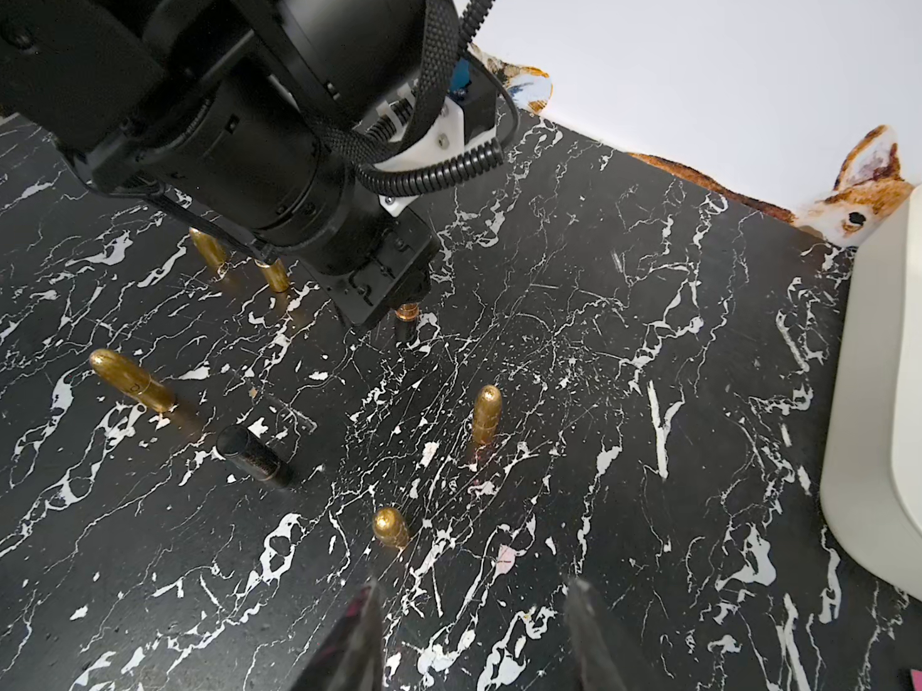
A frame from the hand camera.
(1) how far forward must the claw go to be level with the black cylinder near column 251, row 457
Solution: 14.4 cm or so.
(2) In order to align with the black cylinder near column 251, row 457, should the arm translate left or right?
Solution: The black cylinder near column 251, row 457? left.
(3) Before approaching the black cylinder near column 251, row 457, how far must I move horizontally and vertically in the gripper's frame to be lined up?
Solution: The gripper should go 14.0 cm to the left and 7.5 cm down.
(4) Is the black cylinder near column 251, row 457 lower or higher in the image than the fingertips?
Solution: In the image, the black cylinder near column 251, row 457 appears higher than the fingertips.
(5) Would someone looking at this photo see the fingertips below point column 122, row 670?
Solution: No.
